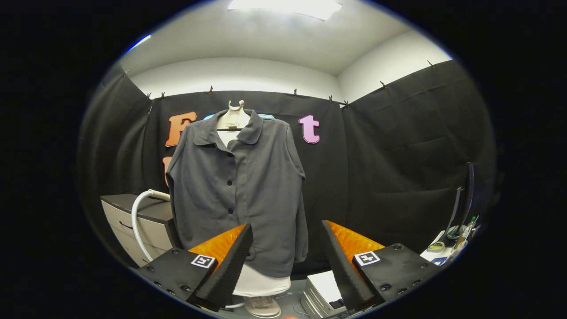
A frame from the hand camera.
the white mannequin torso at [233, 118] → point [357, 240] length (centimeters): 52.2
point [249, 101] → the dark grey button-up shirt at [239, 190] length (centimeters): 102.2
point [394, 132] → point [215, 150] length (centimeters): 114.7
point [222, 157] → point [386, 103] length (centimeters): 124.6
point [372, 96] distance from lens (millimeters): 995
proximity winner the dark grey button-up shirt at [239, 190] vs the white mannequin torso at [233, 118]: dark grey button-up shirt
